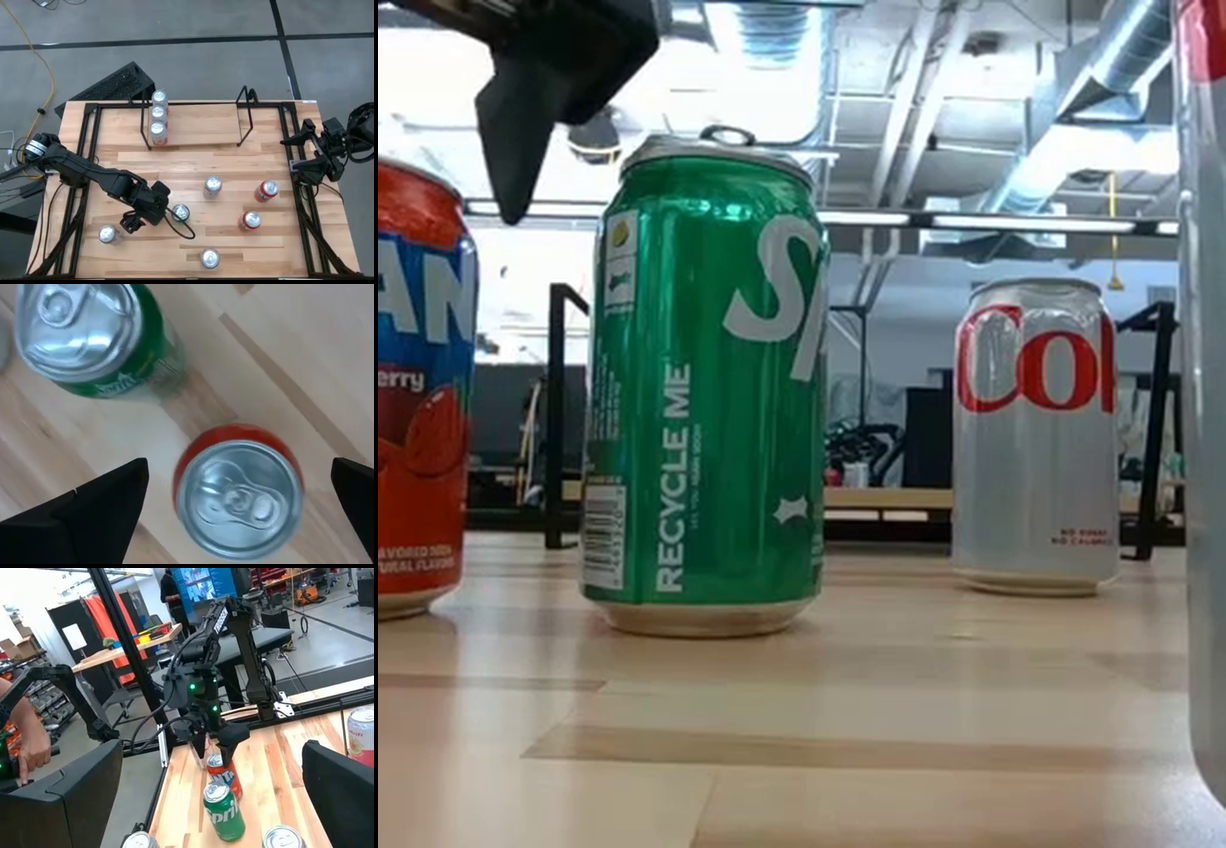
how far away is the green can at (90, 339) from the camera in this shot
3.9 inches

sideways offset the green can at (90, 339) vs gripper
left: 2.3 inches

the 3d offset from hand to the red strawberry can at (238, 489) in hand frame
left: 0.1 inches, then down: 0.2 inches, then back: 0.3 inches

Find the gripper-frame vertical offset from the pointing axis to the green can at (90, 339).
up: 2.1 inches

